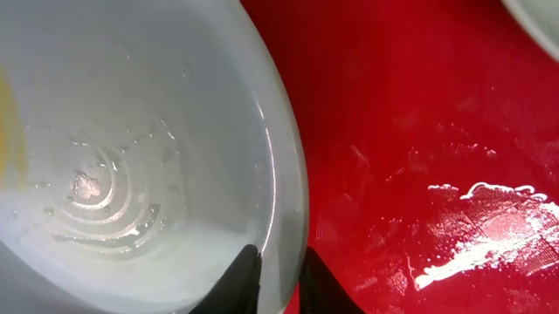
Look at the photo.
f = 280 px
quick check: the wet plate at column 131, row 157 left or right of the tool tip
Left
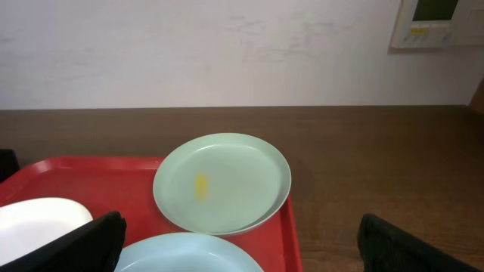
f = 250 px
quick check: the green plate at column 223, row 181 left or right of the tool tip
Left
